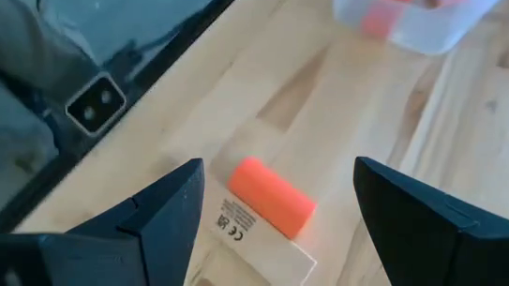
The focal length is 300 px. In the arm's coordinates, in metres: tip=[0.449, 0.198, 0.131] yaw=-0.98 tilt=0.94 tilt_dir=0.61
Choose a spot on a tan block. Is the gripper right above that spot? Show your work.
Tan block: at (246, 229)
Spot straight below the gripper: (273, 239)
Offset right in the picture ≈ -0.019 m
Offset up in the picture ≈ 0.008 m
Picture right, in the arm's axes = (cos(yaw), sin(yaw)) = (cos(-0.98), sin(-0.98)) = (0.557, -0.830)
Picture up, in the arm's axes = (-sin(yaw), cos(yaw)) = (0.830, 0.557)
Move = offset right × picture right + offset up × picture up = -0.019 × (0.557, -0.830) + 0.008 × (0.830, 0.557) = (-0.004, 0.020) m
Target = tip + move = (0.449, 0.198) + (-0.004, 0.020) = (0.445, 0.218) m
Distance to move = √((-0.004)² + 0.020²) = 0.02040 m
Lined up (within 0.02 m)? 0.02040 ≥ 0.02, so no
